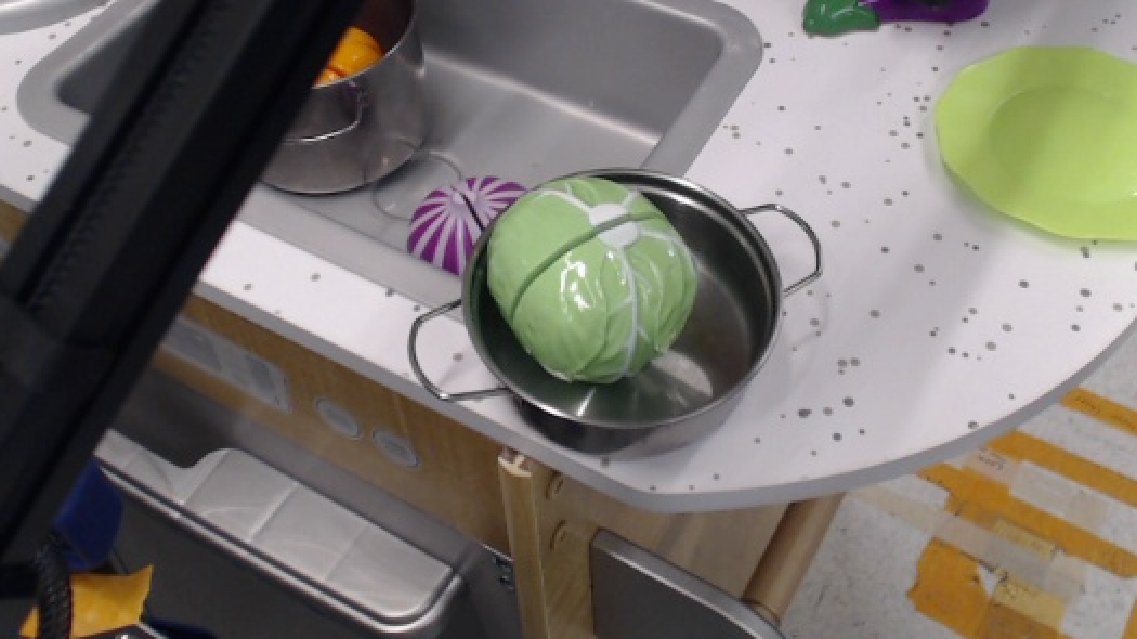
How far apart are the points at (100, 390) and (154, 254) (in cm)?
2.4
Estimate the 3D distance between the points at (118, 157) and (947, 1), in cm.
36.9
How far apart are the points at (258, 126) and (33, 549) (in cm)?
7.7
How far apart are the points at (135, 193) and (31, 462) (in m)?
0.045
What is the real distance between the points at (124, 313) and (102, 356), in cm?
0.8
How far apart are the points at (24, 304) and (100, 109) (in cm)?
3.2
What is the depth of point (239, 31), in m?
0.198
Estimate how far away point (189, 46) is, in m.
0.201
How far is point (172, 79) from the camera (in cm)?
20.1
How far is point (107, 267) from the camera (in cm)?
19.6
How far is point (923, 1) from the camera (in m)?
0.513
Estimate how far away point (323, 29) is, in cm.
21.0
